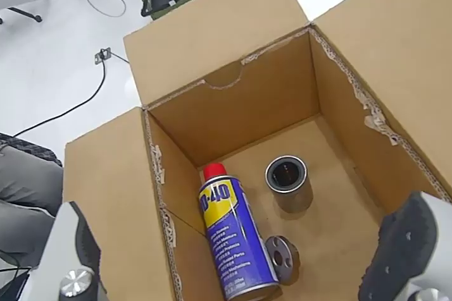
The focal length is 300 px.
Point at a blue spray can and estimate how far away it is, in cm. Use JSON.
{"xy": [232, 237], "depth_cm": 36.3}
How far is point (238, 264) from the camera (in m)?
0.346
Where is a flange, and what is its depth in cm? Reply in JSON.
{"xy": [286, 258], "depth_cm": 36.2}
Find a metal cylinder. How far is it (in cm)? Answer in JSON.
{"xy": [288, 183], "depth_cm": 39.6}
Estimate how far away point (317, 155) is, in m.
0.442
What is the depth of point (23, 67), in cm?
211.3
